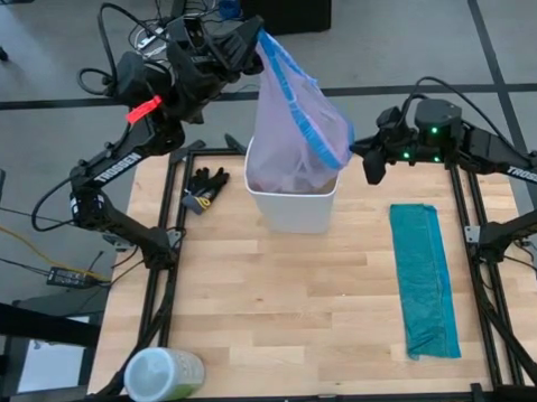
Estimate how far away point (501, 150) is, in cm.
64.0
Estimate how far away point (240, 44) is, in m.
0.491
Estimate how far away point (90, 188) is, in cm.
62.1
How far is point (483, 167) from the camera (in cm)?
64.7
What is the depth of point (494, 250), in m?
0.913
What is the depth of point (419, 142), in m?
0.677
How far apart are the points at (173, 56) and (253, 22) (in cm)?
11.8
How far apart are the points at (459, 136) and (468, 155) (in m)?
0.038
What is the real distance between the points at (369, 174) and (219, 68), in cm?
32.5
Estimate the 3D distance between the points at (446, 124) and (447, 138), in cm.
3.6
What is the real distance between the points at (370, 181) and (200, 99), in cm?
34.0
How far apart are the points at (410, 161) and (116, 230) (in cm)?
63.8
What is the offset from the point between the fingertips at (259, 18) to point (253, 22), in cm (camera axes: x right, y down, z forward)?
-0.7, 0.7, -0.2
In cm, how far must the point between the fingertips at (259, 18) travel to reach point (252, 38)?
2.7
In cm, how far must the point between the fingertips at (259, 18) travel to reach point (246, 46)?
4.1
